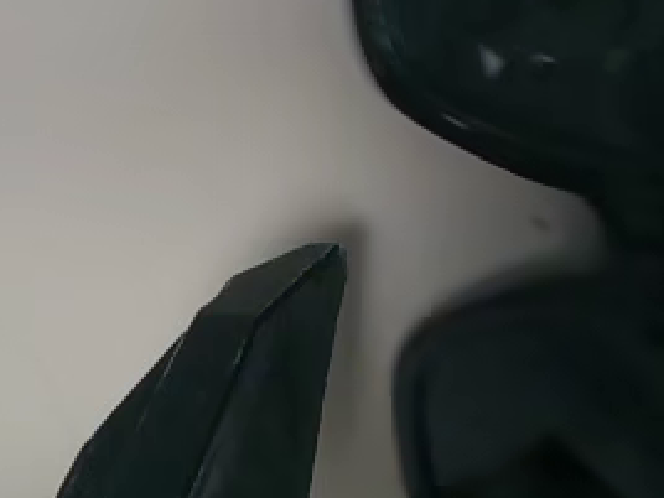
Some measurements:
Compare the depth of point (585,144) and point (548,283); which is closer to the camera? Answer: Point (585,144)
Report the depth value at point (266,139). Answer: 13.8 cm
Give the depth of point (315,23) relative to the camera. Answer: 13.0 cm
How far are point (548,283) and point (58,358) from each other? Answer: 7.4 cm
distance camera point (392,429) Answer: 16.0 cm
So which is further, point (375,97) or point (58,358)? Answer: Point (58,358)
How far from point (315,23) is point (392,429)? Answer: 6.7 cm
